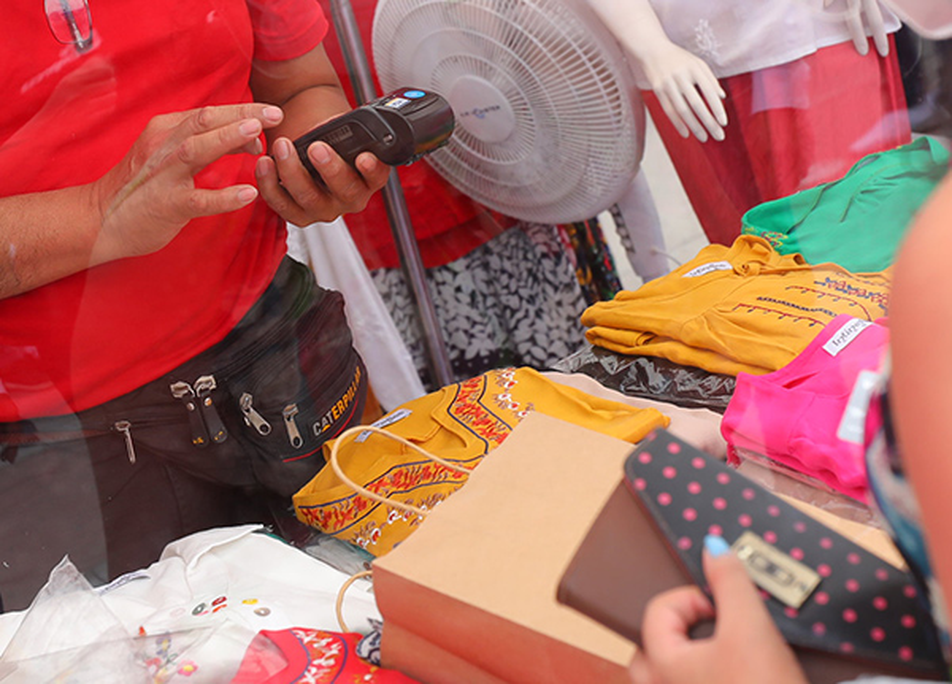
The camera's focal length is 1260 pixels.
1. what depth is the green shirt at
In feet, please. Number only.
5.3
